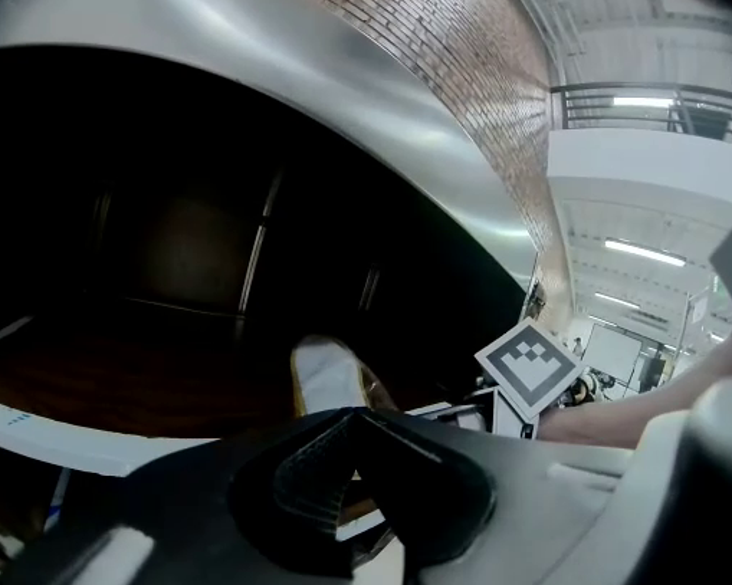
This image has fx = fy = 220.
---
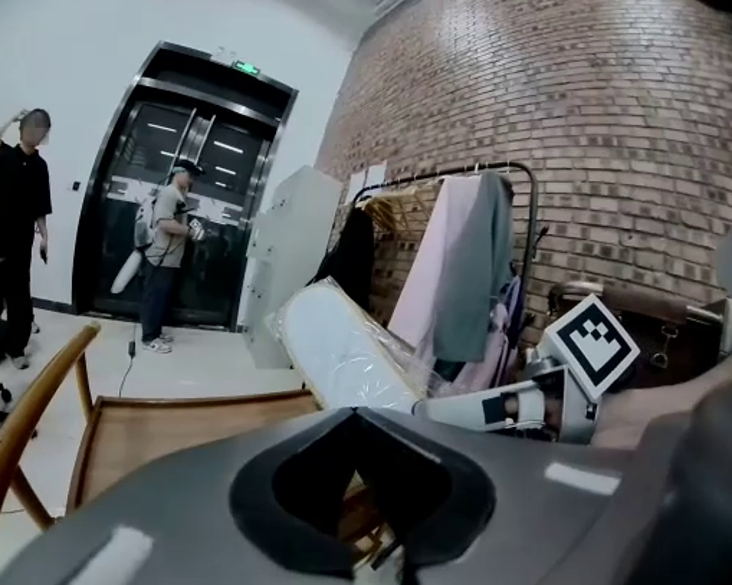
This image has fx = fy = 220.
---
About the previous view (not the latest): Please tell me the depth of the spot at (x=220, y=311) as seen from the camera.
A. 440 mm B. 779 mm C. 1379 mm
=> A. 440 mm
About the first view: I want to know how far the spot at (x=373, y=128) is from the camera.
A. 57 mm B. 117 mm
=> B. 117 mm
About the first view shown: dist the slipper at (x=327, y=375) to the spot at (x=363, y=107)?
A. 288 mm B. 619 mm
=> A. 288 mm
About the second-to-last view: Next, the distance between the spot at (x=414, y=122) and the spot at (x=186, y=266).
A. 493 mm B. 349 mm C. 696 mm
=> A. 493 mm
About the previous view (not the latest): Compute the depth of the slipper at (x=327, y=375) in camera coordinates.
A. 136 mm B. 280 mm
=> B. 280 mm
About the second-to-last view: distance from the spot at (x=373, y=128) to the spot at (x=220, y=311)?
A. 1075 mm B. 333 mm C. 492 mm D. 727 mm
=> C. 492 mm
